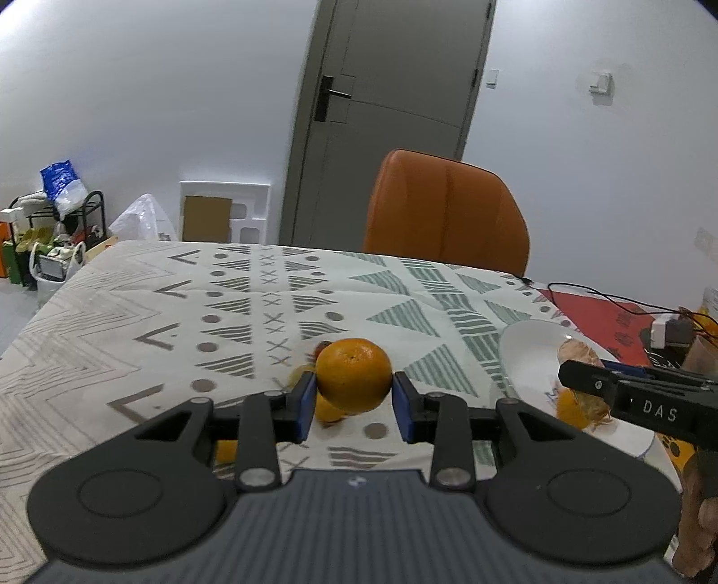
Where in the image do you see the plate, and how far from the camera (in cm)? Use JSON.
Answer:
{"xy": [525, 351], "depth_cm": 33.5}

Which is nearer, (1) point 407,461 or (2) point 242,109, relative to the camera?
(1) point 407,461

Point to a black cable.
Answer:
(604, 295)

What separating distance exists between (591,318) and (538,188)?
819 mm

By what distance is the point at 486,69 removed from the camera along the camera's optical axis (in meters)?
1.359

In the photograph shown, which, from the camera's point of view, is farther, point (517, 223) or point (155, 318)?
point (517, 223)

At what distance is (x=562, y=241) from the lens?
101.7 centimetres

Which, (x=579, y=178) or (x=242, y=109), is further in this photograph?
(x=242, y=109)

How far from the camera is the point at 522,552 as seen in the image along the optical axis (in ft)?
0.122

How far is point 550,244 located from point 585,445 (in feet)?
4.063

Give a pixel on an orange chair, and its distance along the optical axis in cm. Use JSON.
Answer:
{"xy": [444, 211], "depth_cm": 79.1}

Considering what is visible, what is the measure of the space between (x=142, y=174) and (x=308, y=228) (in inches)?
37.33

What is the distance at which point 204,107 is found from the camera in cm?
127.6

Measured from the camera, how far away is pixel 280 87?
1.312 meters

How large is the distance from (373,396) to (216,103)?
5.379 ft

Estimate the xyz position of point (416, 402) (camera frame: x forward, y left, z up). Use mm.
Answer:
(110, -21, -35)

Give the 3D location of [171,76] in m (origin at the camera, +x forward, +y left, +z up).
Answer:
(1.143, 0.880, 1.068)

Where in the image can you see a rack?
(54, 234)

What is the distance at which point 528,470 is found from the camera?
0.057 meters

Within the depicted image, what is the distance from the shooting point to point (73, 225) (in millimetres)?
1246

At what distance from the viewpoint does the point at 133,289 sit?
317 mm
